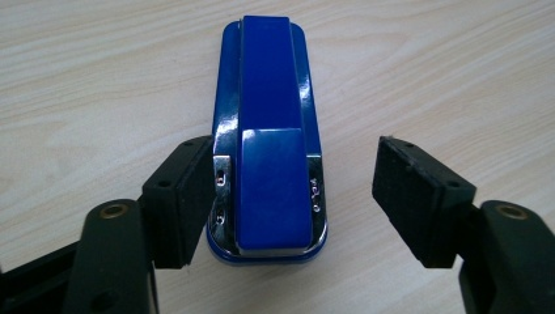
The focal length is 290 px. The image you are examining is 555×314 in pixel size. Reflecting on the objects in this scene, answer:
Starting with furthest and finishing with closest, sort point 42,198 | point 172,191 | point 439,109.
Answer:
point 439,109, point 42,198, point 172,191

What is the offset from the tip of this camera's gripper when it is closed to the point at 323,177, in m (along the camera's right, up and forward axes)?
(0.015, -0.009, 0.042)

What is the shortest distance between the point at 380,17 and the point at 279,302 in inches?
7.34

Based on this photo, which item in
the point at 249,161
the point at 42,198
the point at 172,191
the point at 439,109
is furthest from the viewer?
the point at 439,109

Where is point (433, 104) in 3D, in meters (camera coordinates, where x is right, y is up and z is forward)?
(0.096, 0.033, 0.174)

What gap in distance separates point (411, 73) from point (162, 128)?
154 millimetres

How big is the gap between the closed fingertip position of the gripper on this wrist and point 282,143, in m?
0.014

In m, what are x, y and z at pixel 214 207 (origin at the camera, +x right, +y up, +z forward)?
(-0.030, -0.024, 0.133)

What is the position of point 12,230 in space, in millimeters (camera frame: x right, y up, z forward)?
(-125, -35, 133)

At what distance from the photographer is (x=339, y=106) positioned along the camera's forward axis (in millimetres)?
168

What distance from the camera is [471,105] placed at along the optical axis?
6.94 inches

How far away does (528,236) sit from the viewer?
0.061m

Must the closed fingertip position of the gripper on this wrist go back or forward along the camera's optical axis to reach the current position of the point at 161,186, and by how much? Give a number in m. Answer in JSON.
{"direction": "back", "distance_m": 0.039}

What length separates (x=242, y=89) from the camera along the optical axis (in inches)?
4.52

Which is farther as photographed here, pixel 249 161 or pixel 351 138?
pixel 351 138

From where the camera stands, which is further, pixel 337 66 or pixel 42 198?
pixel 337 66

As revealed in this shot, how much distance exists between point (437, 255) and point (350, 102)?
0.110 meters

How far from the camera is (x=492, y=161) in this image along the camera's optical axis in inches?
6.52

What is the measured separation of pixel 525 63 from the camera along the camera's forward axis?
19.0cm

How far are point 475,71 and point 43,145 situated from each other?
259 millimetres

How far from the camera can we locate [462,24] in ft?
0.642

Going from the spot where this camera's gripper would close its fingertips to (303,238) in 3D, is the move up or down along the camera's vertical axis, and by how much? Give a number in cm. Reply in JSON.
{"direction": "down", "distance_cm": 2.5}

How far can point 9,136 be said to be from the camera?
0.479 ft

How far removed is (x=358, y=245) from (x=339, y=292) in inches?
0.96

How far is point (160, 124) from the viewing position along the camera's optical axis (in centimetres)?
15.5

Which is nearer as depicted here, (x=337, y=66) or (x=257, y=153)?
(x=257, y=153)

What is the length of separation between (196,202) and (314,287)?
0.276 ft
